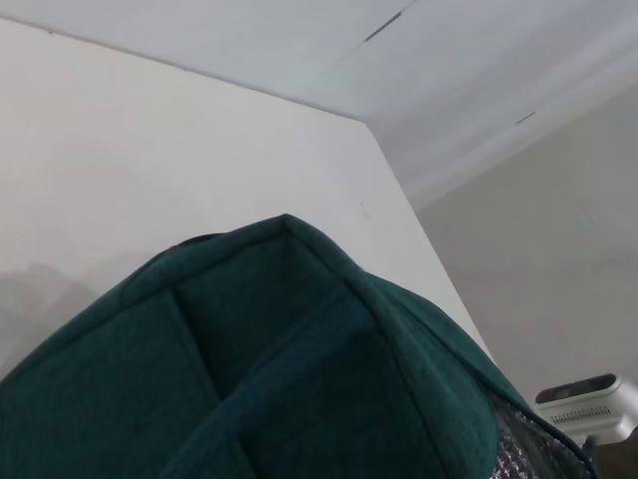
Query: Relative to the camera, is the point at <470, 29> farther off than the point at <581, 363>?
Result: No
Query: Relative to the camera, is the point at <85, 254> farther off than the point at <561, 354>?
Result: No
Query: Relative to the camera, is the point at <494, 342> farther off than the point at <363, 19>?
Result: Yes
Query: Compute the norm of the vector from the point at <363, 19> to the point at <561, 354>. [centimetres] Just the number.
Result: 130
Query: Let me check the distance from the point at <494, 342> to the point at <470, 29>. [centimetres] Just the number.
Result: 115
Query: Please report the distance between the lens and the point at <625, 280>. [centimetres] Just the number.
Result: 153
Query: What's the as-the-crow-flies distance from the point at <581, 363> to the point at <625, 280>? [centimetres] Just the number.
Result: 24
